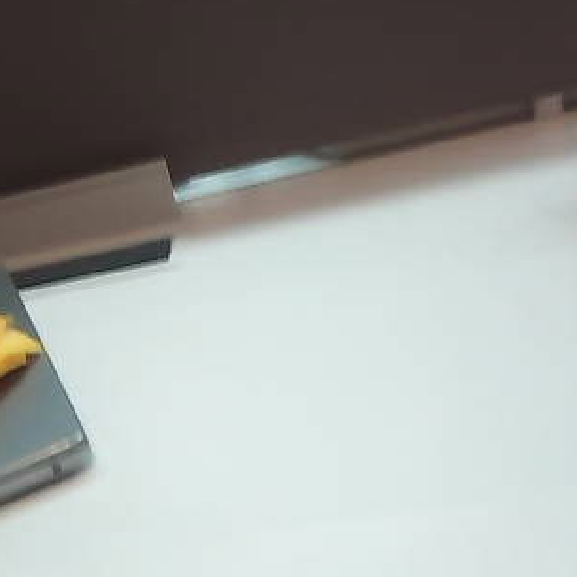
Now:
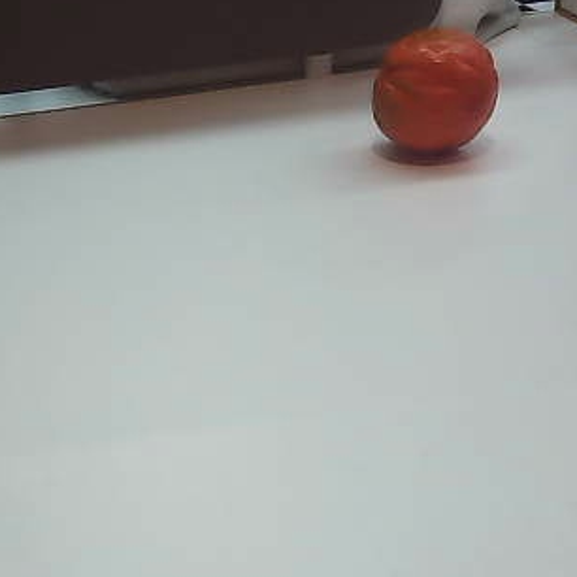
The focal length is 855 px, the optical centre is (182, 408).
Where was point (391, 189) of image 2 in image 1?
out of view
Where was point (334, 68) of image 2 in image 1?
[564, 107]
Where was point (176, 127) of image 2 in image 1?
[401, 186]
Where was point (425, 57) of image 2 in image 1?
out of view
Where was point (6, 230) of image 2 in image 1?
[244, 306]
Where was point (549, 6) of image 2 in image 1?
out of view
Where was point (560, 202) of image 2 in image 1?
out of view
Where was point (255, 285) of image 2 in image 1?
[494, 354]
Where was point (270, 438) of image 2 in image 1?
[520, 519]
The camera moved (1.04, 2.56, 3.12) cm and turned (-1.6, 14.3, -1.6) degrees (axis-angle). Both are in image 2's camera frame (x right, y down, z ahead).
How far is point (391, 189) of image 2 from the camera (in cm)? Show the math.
Same point in image 1: out of view, so can't triangulate
Estimated depth: about 53.5 cm
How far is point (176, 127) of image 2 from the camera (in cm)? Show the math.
Same point in image 1: (401, 186)
Lens distortion: small
Without the rotation = (401, 186) rotated by (1.6, -14.3, 1.6) degrees = (190, 171)
Disparity in y = 171 - 127 = 44 px
Pixels from centre = 171 - 408 = -237 px
Depth = (focal length * move down - pixels from centre * move ahead) / disparity = (855 * 2.56 - (-237) * 3.12) / 44 = (2188.8 - (-739.44)) / 44 = 2928.24 / 44 = 66.6 cm
